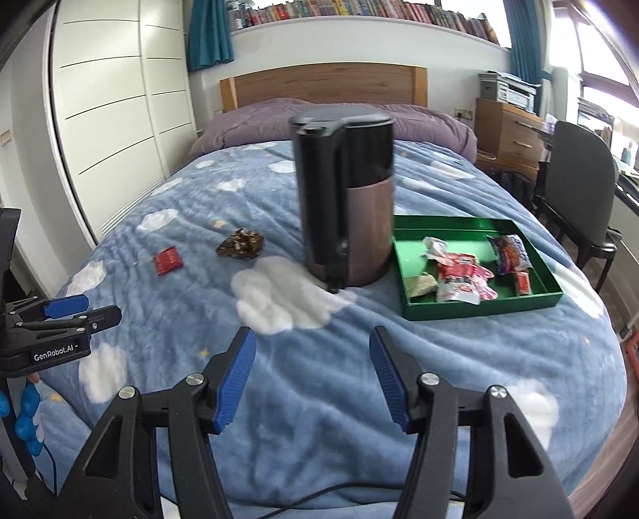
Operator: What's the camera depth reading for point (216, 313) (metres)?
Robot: 0.329
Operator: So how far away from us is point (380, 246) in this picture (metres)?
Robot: 0.331
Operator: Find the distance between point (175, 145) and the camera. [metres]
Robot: 1.402
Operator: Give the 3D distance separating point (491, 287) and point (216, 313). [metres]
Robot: 0.423
